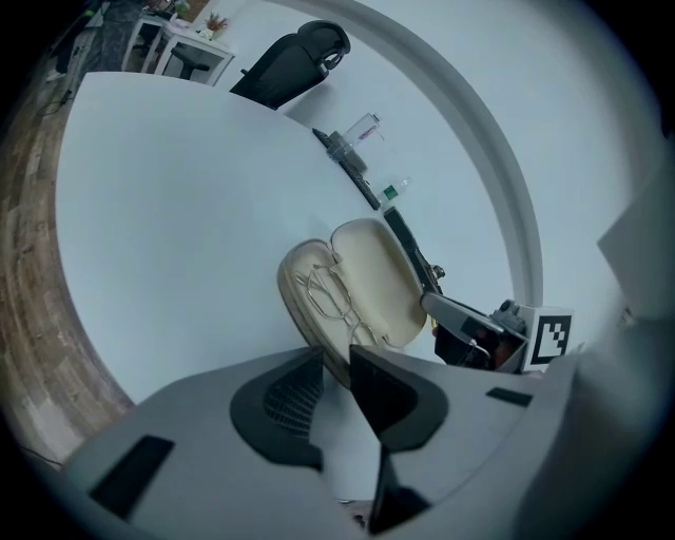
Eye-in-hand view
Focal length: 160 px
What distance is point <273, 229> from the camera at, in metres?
0.161 m
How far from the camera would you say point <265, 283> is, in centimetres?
12.6 cm
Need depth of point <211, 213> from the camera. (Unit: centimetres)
11.0 cm
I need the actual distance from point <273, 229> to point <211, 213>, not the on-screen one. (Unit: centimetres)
6.4 cm
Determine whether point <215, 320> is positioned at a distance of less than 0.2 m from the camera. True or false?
true
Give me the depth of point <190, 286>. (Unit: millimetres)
80 mm
